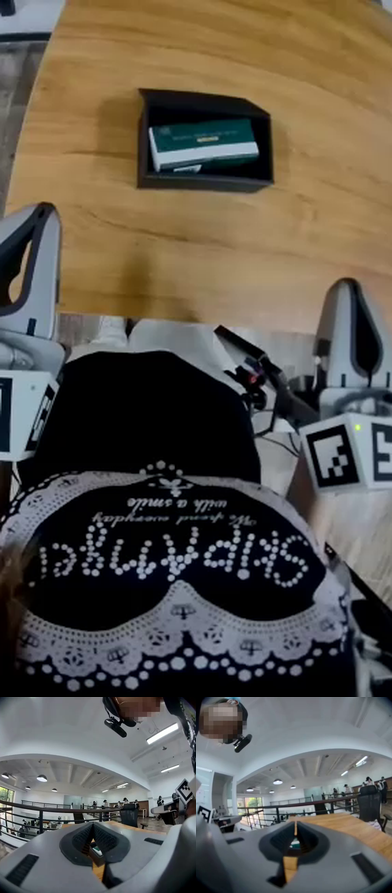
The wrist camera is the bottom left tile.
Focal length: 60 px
A string stretched from the railing near x=39, y=811 to point x=45, y=791 would measure 17.9 feet.
In terms of distance to the camera, between point x=125, y=757 and the railing near x=39, y=811 the larger belongs to point x=125, y=757.
The depth of point x=45, y=791 is 14.3 feet.
Measured point to point, point x=138, y=792 and point x=125, y=757 are 11.6 feet apart.
The range from the camera to point x=96, y=785 is 20.8 feet.
Seen from the camera, point x=93, y=779 lies at a depth of 17.6 feet.
The distance between the lens and point x=52, y=810 is 2.8 feet.
Looking through the camera, point x=138, y=792 is about 15.5 feet away.
